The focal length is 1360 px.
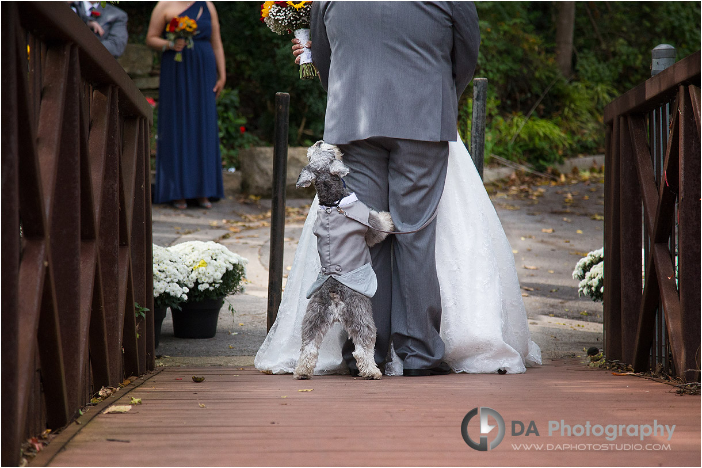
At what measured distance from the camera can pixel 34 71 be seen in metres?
3.59

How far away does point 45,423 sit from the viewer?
3791mm

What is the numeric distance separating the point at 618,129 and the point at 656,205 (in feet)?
3.73

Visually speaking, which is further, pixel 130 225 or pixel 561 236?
pixel 561 236

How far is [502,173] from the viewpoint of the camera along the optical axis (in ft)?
78.8

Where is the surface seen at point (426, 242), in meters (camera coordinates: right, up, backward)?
(0.34, -0.04, -6.19)

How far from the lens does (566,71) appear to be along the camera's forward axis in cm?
2855

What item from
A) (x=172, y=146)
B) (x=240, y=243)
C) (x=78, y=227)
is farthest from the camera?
(x=172, y=146)

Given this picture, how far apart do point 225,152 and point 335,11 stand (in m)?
16.2

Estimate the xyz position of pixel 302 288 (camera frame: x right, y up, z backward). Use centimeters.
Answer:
(-23, -26, -659)

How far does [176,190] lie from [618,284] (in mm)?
10506

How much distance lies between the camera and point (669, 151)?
17.2 feet

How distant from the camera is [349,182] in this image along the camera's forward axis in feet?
20.3

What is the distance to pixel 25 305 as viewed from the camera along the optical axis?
127 inches

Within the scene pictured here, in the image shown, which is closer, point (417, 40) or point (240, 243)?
point (417, 40)

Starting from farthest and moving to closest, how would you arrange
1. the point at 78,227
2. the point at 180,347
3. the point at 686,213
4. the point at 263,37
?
the point at 263,37
the point at 180,347
the point at 686,213
the point at 78,227

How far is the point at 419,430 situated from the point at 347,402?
0.78 meters

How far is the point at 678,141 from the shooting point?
5.19 meters

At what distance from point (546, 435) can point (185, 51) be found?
13.2m

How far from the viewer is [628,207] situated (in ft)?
21.6

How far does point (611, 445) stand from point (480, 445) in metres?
0.34

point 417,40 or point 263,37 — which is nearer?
point 417,40

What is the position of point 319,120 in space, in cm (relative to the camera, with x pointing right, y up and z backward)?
(-54, 192, -2295)
